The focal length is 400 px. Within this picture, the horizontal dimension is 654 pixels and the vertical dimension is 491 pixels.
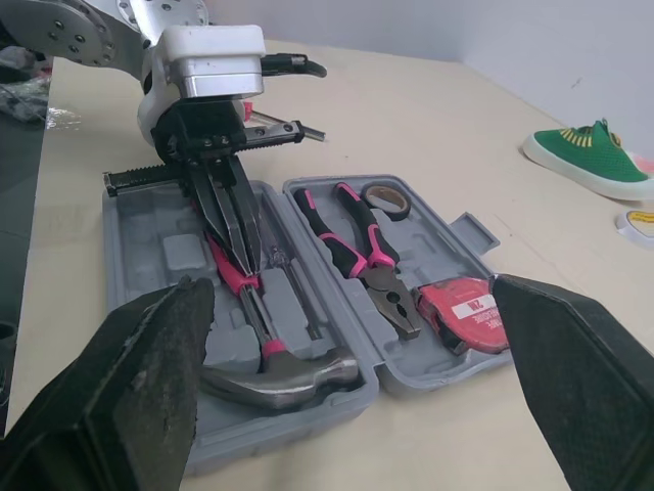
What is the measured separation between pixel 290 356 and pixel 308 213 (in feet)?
0.43

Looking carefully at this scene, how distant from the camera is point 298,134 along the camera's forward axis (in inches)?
10.44

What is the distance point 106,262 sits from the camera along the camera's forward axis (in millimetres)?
223

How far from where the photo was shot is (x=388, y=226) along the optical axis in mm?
322

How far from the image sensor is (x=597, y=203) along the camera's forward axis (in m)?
0.49

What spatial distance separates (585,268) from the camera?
14.48 inches

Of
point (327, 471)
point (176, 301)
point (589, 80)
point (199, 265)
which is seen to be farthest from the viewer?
point (589, 80)

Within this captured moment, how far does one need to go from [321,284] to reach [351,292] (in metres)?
0.02

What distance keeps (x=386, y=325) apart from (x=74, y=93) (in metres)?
0.39

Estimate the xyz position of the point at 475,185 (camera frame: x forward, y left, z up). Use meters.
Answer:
(0.451, -0.166, 0.066)

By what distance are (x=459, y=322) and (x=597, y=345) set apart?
187mm

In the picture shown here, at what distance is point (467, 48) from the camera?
0.89 m

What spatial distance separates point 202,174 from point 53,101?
0.25 metres

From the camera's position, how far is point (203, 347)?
9.2 cm

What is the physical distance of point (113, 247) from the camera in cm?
23.2

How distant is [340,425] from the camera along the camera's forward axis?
0.20 m

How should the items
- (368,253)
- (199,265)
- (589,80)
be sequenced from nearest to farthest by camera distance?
(199,265) → (368,253) → (589,80)

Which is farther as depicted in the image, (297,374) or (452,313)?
(452,313)

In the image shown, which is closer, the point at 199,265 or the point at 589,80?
the point at 199,265

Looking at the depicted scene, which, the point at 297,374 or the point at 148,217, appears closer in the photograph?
the point at 297,374

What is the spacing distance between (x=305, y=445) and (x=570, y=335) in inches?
6.07

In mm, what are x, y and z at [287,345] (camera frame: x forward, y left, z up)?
(215, 22, -54)

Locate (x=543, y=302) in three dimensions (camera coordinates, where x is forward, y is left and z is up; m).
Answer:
(0.078, -0.042, -0.011)
